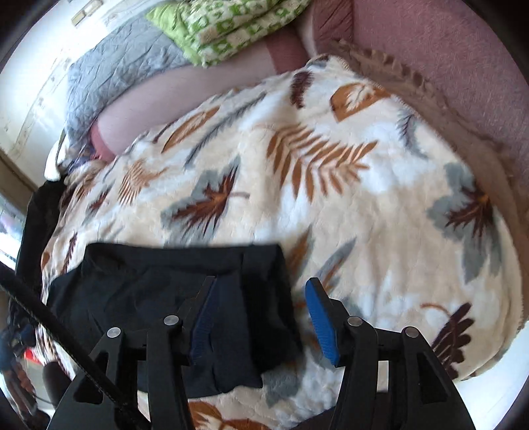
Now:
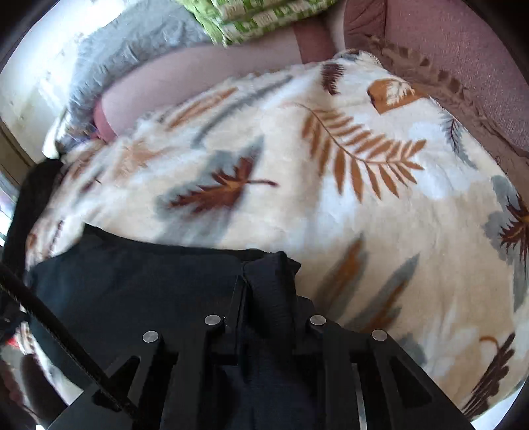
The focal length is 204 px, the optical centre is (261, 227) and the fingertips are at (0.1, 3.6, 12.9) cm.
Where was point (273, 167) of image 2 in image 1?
[246, 183]
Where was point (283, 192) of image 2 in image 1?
[253, 201]
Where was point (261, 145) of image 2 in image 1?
[238, 164]
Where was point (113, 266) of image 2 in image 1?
[123, 271]
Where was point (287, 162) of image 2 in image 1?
[256, 178]
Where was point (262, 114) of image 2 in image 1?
[239, 135]
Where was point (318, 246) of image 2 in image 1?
[278, 238]
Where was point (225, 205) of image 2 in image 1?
[214, 215]
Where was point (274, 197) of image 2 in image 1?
[247, 205]
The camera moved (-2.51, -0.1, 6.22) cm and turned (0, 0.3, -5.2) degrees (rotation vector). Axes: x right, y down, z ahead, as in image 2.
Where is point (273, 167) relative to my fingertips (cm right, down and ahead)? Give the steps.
Same point in image 1: (246, 183)
Lens distortion: small
Corrected for the turn = (246, 183) rotated by (0, -0.3, 5.2) degrees = (249, 182)
Disparity in x = 249 - 273 = -24 px
Pixels from centre = 249 - 261 = -12 px
Depth = (focal length * move right - pixels from centre * move ahead) / disparity = (204 * (-2.51) - (-12) * 6.22) / (-24) = (-512.04 - (-74.64)) / (-24) = -437.4 / (-24) = 18.2 cm
Right of the camera = (x - centre x) * depth / focal length = (273 - 261) * 18.2 / 204 = 1.1 cm
Down from the camera = (y - centre y) * depth / focal length = (167 - 227) * 18.2 / 204 = -5.4 cm
Offset = (right, down, depth) - fingertips = (1.1, -5.4, 18.2) - (0.1, 3.6, 12.9) = (1.0, -9.0, 5.3) cm
Would closing now pinch that exact spot? no
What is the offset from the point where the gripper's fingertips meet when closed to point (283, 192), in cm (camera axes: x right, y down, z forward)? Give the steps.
Same point in image 1: (253, 201)
Lens distortion: small
Corrected for the turn = (253, 201) rotated by (0, -0.3, 5.2) degrees = (254, 200)
Disparity in x = 254 - 283 = -29 px
Pixels from centre = 254 - 261 = -7 px
Depth = (focal length * move right - pixels from centre * move ahead) / disparity = (204 * (-2.51) - (-7) * 6.22) / (-29) = (-512.04 - (-43.54)) / (-29) = -468.5 / (-29) = 16.2 cm
Right of the camera = (x - centre x) * depth / focal length = (283 - 261) * 16.2 / 204 = 1.7 cm
Down from the camera = (y - centre y) * depth / focal length = (192 - 227) * 16.2 / 204 = -2.8 cm
Offset = (right, down, depth) - fingertips = (1.7, -2.8, 16.2) - (0.1, 3.6, 12.9) = (1.6, -6.4, 3.3) cm
Would closing now pinch that exact spot? no
